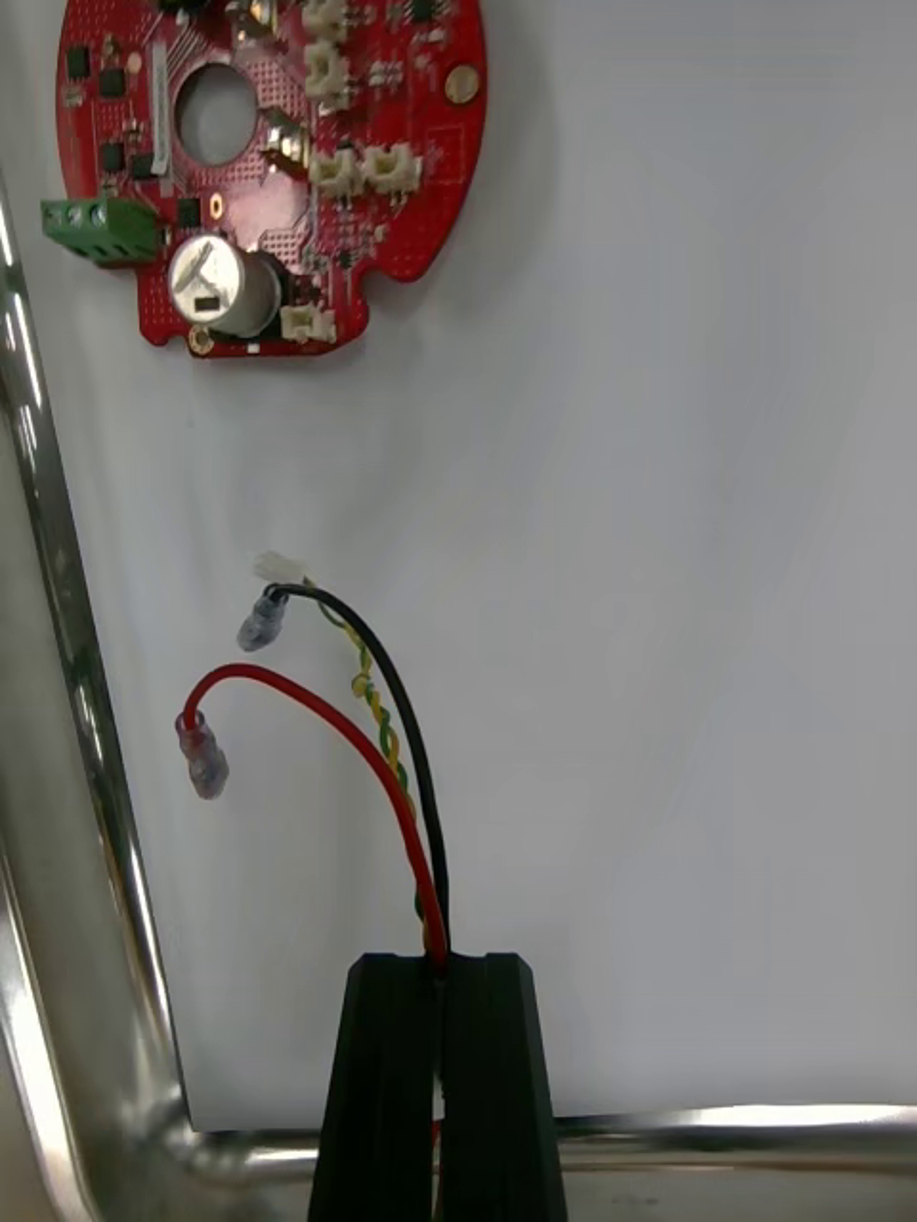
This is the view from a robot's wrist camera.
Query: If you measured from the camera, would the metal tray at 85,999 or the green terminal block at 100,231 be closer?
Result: The green terminal block.
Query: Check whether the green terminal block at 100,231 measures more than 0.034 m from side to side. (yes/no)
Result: No.
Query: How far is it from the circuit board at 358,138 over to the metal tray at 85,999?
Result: Approximately 0.197 m.
